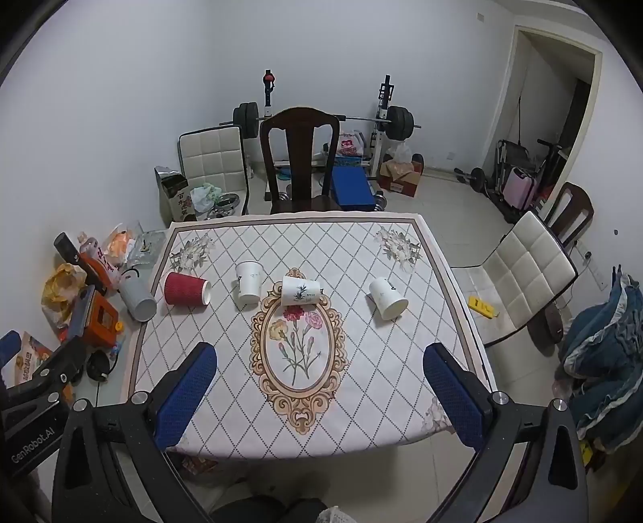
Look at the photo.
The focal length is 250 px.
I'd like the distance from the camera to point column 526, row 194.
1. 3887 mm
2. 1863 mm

2. 1863 mm

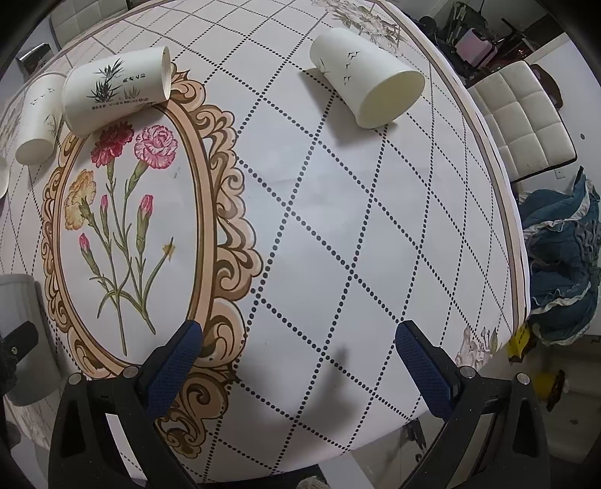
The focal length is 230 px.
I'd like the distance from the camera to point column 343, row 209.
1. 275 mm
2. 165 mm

2. 165 mm

